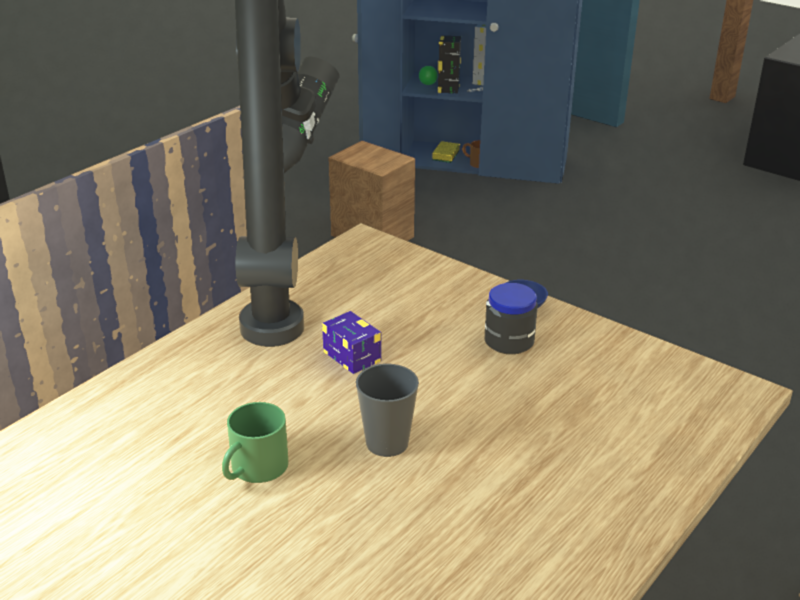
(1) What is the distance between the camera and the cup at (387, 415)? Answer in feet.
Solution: The range from the camera to the cup at (387, 415) is 4.8 feet.
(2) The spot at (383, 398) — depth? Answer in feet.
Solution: The spot at (383, 398) has a depth from the camera of 5.0 feet.
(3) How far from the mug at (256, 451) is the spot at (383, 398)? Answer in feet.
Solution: Straight-line distance, the spot at (383, 398) to the mug at (256, 451): 0.7 feet.
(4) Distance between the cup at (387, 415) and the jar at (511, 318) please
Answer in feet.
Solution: From the cup at (387, 415) to the jar at (511, 318) it is 1.1 feet.
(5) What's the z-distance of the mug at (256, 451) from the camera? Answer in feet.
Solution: The depth of the mug at (256, 451) is 4.7 feet.
